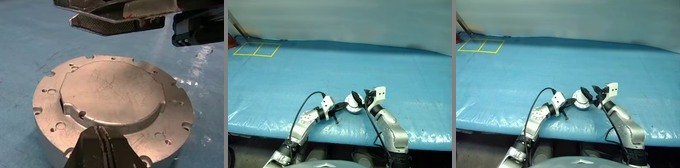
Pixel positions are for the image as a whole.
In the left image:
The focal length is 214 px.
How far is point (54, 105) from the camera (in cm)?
12.8
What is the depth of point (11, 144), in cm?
14.5
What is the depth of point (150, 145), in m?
0.108
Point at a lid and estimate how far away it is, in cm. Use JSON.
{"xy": [112, 93], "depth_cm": 12.8}
